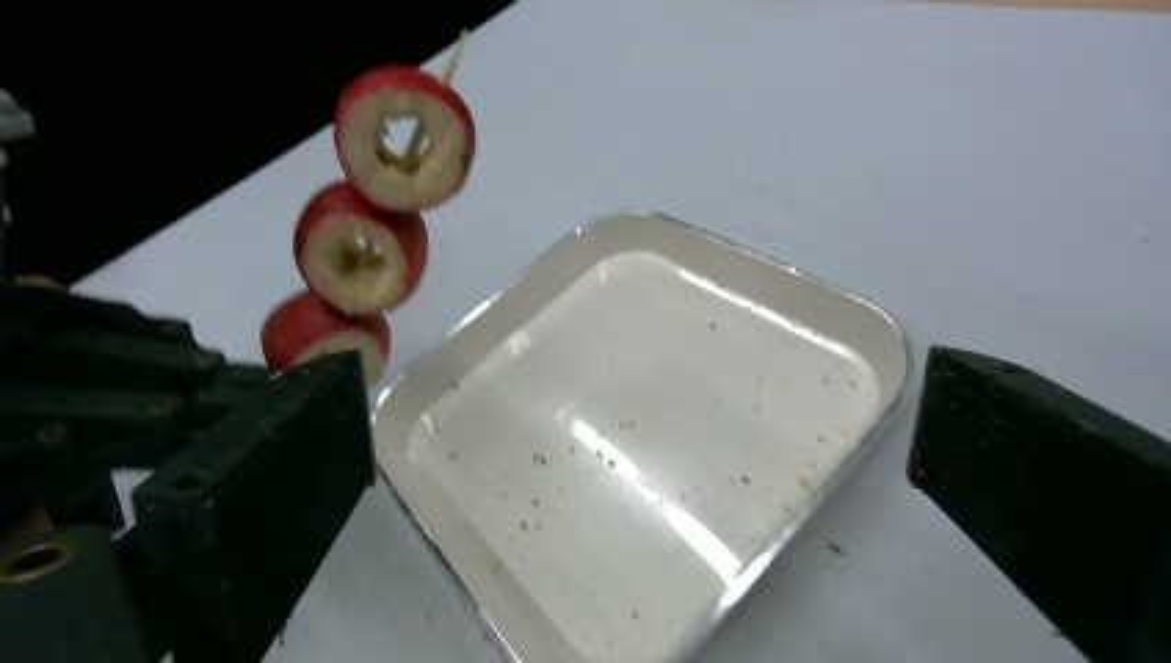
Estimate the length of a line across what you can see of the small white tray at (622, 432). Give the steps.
Real size ≈ 15.0 cm
Edge pixels: (470, 600), (763, 259)
Size in pixels = √((763 − 470)² + (600 − 259)²) = 450 px
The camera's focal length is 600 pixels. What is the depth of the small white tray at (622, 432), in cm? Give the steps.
Depth = focal length × real size ÷ size in pixels = 600 × 15.0 ÷ 450 = 20.0 cm
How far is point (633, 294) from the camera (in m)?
0.251
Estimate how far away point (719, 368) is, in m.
0.212
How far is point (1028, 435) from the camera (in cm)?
7.2
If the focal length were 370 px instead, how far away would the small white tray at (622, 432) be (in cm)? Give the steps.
Depth = focal length × real size ÷ size in pixels = 370 × 15.0 ÷ 450 = 12.3 cm
